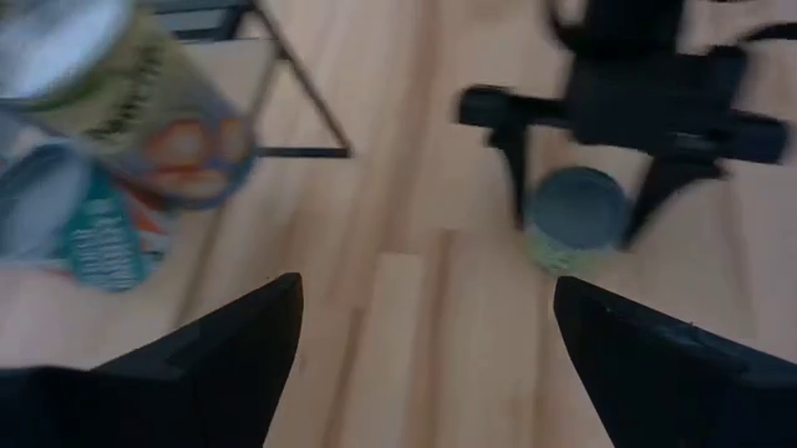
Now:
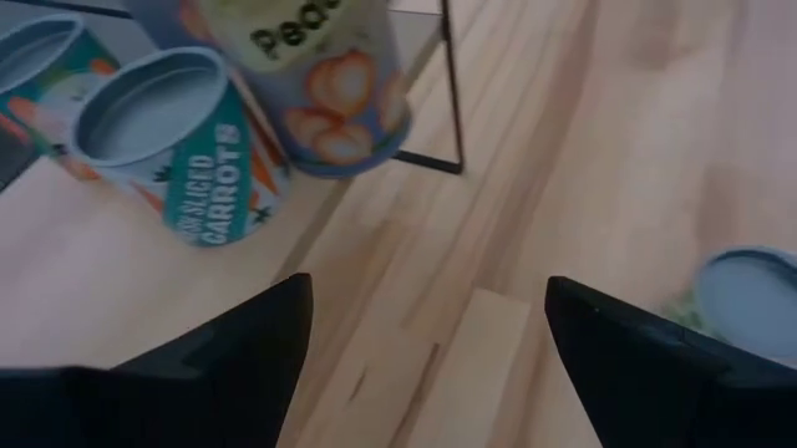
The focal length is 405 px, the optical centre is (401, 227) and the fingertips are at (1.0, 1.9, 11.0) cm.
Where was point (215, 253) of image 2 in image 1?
[129, 294]
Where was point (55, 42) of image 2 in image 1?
out of view
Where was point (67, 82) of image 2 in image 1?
out of view
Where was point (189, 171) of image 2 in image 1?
[76, 243]
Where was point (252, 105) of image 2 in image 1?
[119, 168]
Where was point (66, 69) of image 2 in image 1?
out of view
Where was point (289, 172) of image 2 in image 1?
[173, 212]
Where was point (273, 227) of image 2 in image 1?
[171, 260]
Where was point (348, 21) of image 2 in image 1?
[162, 105]
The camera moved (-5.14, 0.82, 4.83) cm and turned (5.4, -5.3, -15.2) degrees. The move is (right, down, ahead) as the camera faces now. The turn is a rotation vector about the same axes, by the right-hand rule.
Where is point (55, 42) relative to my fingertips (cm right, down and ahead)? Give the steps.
In image 1: out of view, so can't triangulate
Depth ≈ 20.1 cm
Right of the camera ≈ -17.4 cm
Down from the camera ≈ -9.3 cm
Offset = (right, down, depth) - fingertips = (-17.4, -9.3, 20.1) - (1.0, 1.9, 11.0) = (-18.4, -11.2, 9.1) cm
Would closing now pinch that exact spot? no
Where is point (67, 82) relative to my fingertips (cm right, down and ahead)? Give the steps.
In image 1: out of view, so can't triangulate
Depth ≈ 18.1 cm
Right of the camera ≈ -15.1 cm
Down from the camera ≈ -6.6 cm
Offset = (right, down, depth) - fingertips = (-15.1, -6.6, 18.1) - (1.0, 1.9, 11.0) = (-16.1, -8.5, 7.1) cm
Would closing now pinch that exact spot? no
